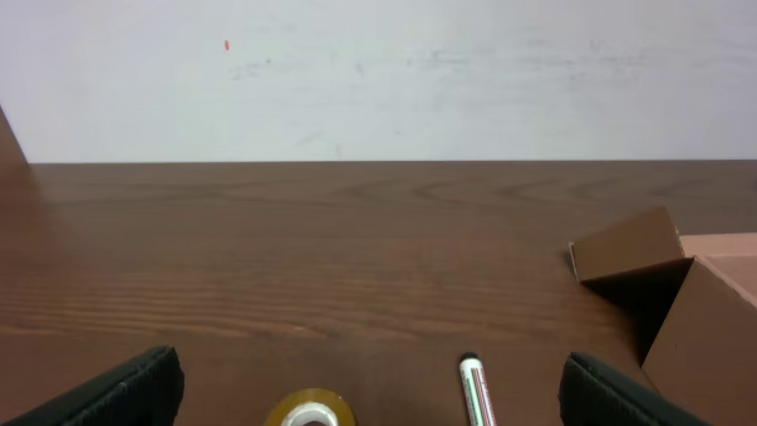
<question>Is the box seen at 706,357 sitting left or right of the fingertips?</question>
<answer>right</answer>
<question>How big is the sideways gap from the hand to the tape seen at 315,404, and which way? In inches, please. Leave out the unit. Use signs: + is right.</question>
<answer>-1.3</answer>
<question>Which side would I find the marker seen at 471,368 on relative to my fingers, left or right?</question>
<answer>right</answer>
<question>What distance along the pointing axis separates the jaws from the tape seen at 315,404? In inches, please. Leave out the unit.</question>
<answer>4.2</answer>
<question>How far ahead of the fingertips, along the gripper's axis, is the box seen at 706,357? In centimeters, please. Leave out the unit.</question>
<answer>9.9</answer>
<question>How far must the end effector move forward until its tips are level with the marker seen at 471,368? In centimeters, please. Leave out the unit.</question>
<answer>13.4</answer>
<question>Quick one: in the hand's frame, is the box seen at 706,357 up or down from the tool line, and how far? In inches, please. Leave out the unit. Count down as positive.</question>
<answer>3.6</answer>
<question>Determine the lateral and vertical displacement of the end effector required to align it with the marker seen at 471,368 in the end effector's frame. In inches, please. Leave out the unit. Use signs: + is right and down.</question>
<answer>(2.8, 5.3)</answer>
